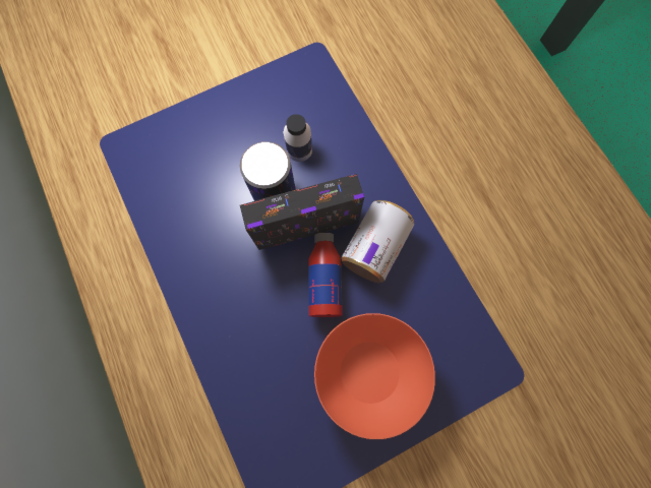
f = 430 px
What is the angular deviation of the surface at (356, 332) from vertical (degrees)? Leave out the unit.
44
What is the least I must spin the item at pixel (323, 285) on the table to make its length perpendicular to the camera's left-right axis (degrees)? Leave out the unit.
0
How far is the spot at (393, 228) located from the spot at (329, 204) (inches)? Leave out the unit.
4
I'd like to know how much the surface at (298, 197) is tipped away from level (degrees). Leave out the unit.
0
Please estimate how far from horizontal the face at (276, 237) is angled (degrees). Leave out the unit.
90
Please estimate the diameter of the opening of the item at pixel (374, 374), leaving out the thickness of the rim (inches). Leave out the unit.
6
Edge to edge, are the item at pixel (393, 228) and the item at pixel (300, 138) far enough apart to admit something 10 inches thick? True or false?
false
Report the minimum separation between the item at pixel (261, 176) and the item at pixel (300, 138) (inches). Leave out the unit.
1
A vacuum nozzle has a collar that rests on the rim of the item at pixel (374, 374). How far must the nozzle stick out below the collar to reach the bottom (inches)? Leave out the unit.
3
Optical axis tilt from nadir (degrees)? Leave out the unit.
14
